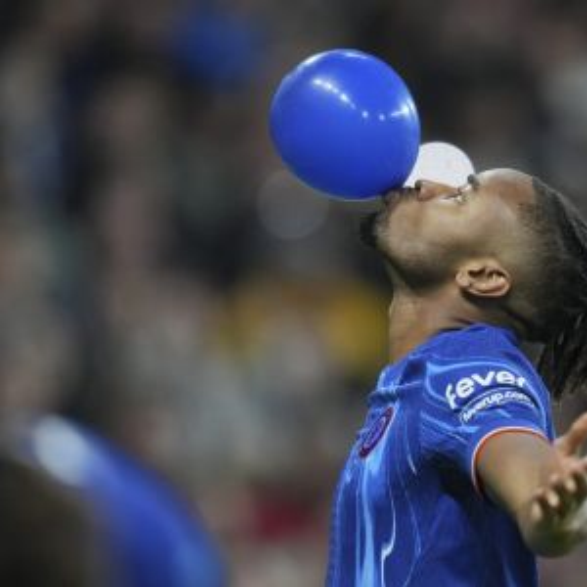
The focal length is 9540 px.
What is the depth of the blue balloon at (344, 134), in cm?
1212.8
